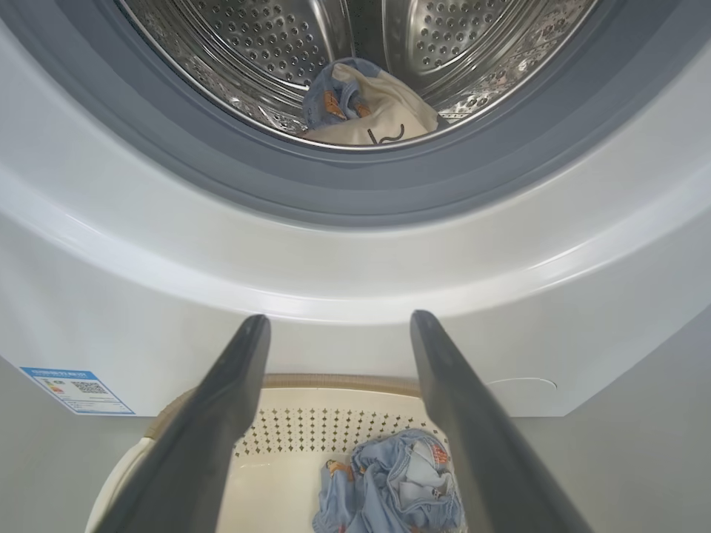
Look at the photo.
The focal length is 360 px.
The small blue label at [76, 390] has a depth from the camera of 34.3 cm.
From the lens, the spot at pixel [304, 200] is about 21.8 cm away.
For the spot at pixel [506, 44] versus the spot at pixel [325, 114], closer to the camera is the spot at pixel [325, 114].
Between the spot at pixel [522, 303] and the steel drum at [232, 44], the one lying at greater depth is the steel drum at [232, 44].
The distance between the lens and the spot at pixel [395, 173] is 22.0 cm.
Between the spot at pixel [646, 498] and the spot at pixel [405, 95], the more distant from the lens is the spot at pixel [646, 498].
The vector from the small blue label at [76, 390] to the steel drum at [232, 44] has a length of 43.8 cm.
